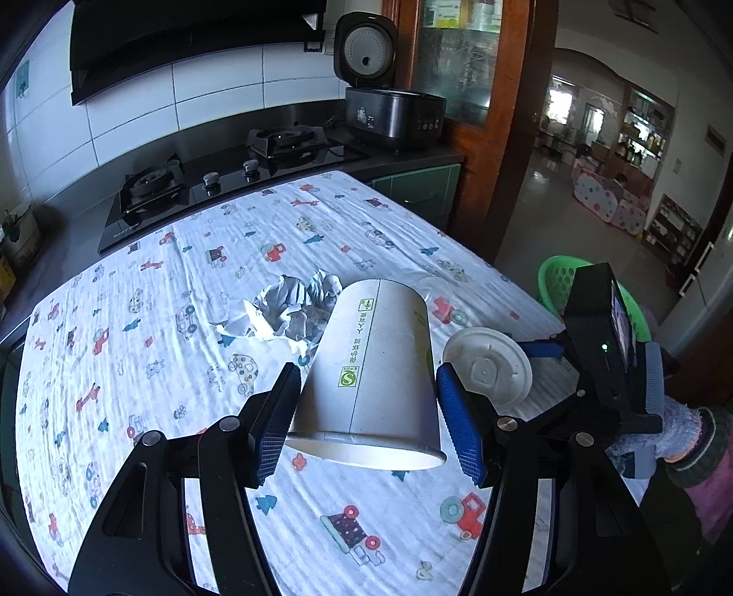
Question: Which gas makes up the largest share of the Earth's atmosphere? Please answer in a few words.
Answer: Nitrogen gas

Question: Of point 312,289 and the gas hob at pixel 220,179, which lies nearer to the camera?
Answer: It's point 312,289.

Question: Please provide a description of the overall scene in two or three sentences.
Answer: The photograph shows a kitchen in which a gripper holds a white paper cup above a table covered with a patterned white cloth. Crumpled foil and a white plastic lid rest on the cloth, while a gas stove and a rice cooker stand on the dark counter behind. To the right, a second gripper is visible, and a doorway leads to another room.

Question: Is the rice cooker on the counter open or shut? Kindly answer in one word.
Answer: Open

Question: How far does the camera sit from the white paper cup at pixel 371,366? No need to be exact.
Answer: Estimated at 105 mm.

